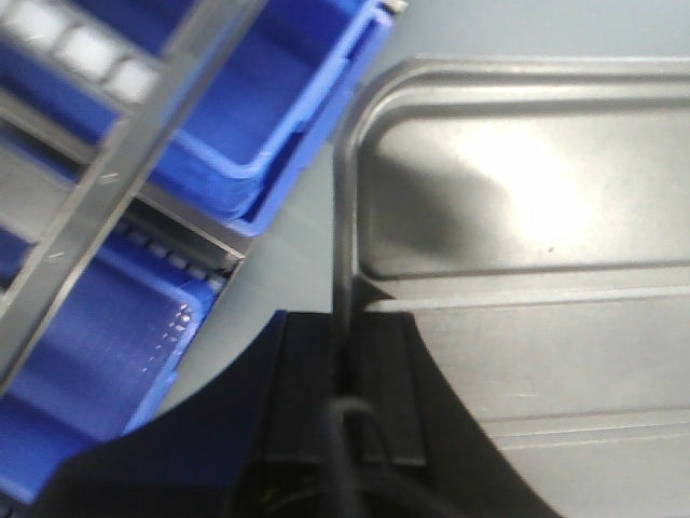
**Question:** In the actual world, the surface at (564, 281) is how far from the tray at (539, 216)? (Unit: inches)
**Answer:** Around 0.8 inches.

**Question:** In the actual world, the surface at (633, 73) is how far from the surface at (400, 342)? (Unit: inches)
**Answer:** Around 3.2 inches.

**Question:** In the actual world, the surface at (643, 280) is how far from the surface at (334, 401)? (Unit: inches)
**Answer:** Around 4.0 inches.

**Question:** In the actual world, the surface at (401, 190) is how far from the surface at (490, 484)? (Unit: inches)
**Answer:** Around 2.9 inches.

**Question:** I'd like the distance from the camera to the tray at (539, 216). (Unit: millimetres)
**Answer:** I'd say 134 millimetres.

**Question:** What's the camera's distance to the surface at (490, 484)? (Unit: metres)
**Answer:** Looks like 0.065 metres.

